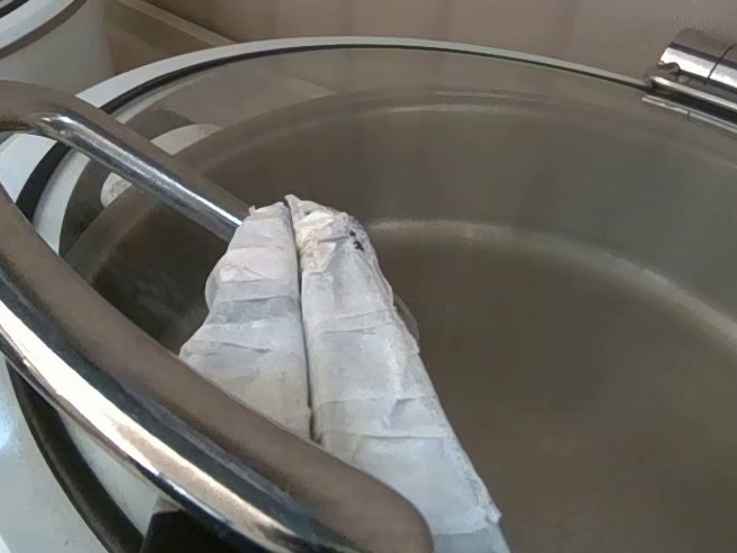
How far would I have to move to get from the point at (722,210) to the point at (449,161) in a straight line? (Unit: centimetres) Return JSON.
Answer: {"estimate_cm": 10.6}
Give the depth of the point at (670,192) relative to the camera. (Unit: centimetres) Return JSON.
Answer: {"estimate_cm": 31.8}
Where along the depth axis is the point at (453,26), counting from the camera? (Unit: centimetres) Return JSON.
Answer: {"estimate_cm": 43.5}
